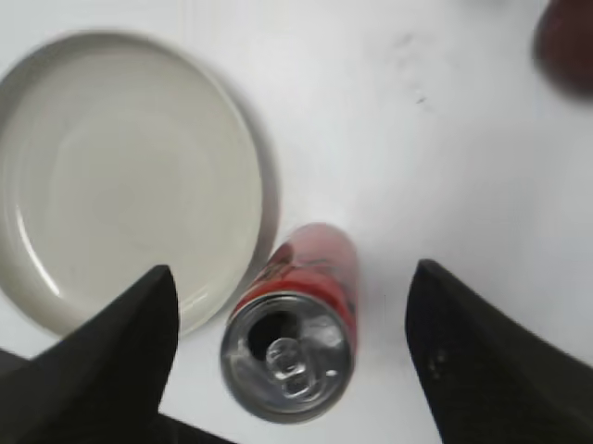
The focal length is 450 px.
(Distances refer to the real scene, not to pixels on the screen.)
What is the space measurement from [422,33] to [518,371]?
25.3 centimetres

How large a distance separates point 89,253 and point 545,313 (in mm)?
321

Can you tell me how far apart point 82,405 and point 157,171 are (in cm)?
26.4

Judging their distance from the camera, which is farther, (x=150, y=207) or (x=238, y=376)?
(x=150, y=207)

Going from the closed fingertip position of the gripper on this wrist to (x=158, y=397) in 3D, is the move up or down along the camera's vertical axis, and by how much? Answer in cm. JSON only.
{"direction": "down", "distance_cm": 2.0}

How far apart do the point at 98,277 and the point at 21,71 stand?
0.153 meters

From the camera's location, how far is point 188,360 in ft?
1.131

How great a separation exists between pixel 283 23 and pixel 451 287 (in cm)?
24.0

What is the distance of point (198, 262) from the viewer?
325mm

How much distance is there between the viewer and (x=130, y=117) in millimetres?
317

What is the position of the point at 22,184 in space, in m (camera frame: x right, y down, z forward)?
(-0.203, -0.015, 0.338)

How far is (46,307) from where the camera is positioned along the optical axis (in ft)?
1.121

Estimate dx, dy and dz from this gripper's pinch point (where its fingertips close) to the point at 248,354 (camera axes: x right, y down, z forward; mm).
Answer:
(-18, 31, 51)

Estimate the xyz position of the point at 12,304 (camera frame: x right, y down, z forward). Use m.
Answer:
(-0.208, 0.072, 0.333)

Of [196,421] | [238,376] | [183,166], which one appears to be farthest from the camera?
[196,421]

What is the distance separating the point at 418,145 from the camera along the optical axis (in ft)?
0.968

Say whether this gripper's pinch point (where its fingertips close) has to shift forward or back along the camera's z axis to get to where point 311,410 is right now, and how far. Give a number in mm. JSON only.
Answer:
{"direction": "forward", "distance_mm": 49}

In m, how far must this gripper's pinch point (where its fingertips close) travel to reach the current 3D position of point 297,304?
0.048

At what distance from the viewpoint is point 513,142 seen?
286 millimetres

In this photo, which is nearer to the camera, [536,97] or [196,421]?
[536,97]

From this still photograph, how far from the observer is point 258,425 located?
34.4cm

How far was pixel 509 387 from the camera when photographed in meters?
0.070

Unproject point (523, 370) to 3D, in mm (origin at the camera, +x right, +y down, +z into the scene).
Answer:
(35, 26, 72)

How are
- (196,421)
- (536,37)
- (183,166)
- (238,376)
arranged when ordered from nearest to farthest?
(238,376), (536,37), (183,166), (196,421)

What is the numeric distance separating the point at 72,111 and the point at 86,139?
0.84 inches

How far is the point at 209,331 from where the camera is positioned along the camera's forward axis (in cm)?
33.8
